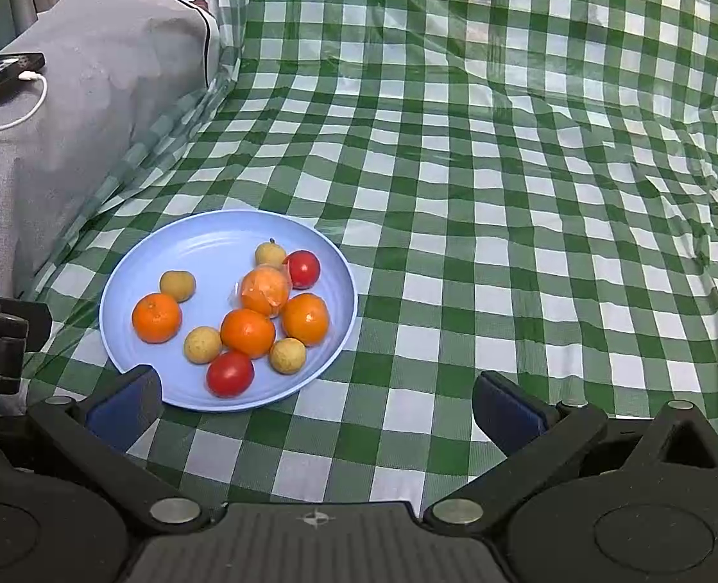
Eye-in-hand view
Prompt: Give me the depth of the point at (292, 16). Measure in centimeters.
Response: 60.8 centimeters.

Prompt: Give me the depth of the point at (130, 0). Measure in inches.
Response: 18.0 inches.

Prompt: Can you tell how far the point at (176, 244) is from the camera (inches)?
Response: 15.6 inches.

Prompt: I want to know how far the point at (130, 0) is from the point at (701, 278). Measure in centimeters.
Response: 72.8 centimeters.

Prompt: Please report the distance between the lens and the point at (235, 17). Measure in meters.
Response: 0.555 meters.

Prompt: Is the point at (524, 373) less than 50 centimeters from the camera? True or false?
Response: True.

